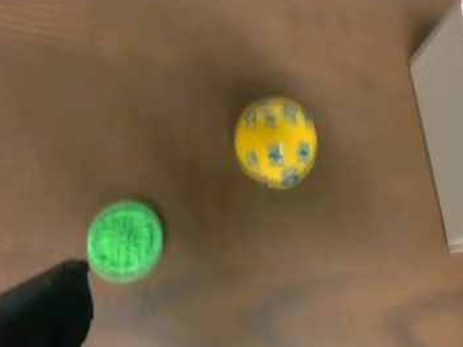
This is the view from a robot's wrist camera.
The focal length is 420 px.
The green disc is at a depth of 30 centimeters.
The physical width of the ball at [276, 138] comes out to 6 centimeters.
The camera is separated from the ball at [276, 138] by 31 centimeters.
